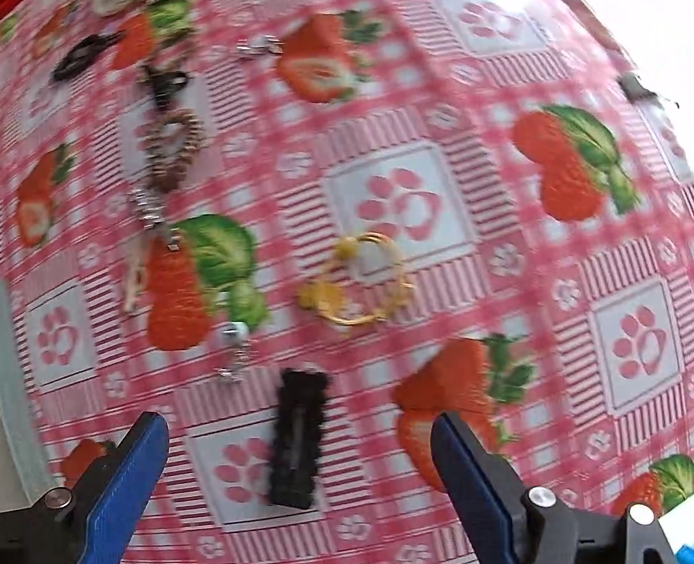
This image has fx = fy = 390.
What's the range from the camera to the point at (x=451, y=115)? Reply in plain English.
Roughly 22.2 centimetres from the viewpoint.
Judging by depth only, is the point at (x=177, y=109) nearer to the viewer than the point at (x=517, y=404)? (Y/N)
N.
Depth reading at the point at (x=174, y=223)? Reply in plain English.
23.0 centimetres or so.
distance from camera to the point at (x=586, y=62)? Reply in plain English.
It's roughly 22.3 centimetres from the lens.
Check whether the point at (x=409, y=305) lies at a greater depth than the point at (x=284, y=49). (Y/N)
N.
